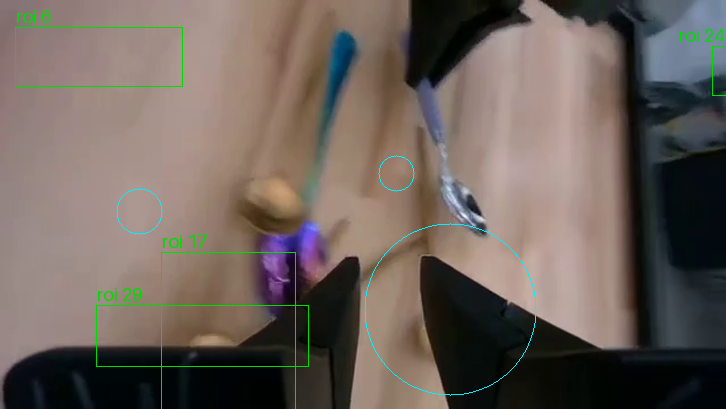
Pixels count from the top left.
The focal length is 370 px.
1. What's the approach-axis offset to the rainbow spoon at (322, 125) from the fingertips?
Roughly 15.4 centimeters.
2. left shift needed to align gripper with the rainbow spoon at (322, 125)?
Yes.
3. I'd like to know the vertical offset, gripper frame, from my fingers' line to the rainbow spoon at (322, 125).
Up: 2.1 centimeters.
